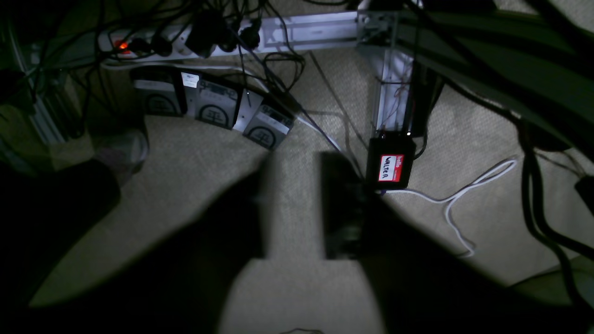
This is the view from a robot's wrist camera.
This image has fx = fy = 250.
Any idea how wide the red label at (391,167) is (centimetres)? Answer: Approx. 5.6 cm
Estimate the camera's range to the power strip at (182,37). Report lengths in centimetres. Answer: Approx. 45.4 cm
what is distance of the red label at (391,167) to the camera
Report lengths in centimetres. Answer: Approx. 60.1 cm
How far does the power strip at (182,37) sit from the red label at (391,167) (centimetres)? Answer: Approx. 51.2 cm
